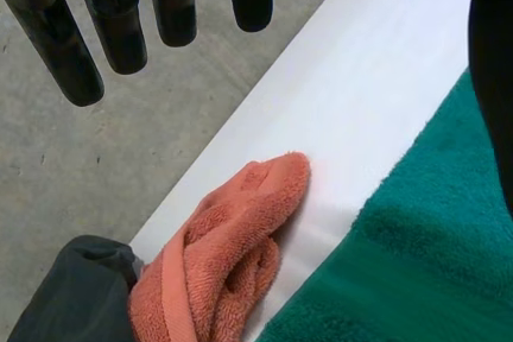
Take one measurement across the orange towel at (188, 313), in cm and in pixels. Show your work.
Actual size ≈ 7.1 cm
Edge pixels: (131, 297), (243, 330)
Size in the image = sqrt((243 - 131)^2 + (330 - 297)^2) = 117 px
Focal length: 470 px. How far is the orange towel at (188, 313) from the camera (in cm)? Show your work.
Distance = focal length * actual size / size in the image = 470 * 7.1 / 117 = 28.5 cm
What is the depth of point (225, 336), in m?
0.274
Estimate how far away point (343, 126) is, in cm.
37.2
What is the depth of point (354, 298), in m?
0.231
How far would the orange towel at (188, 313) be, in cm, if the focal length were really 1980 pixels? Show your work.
Distance = focal length * actual size / size in the image = 1980 * 7.1 / 117 = 120.2 cm
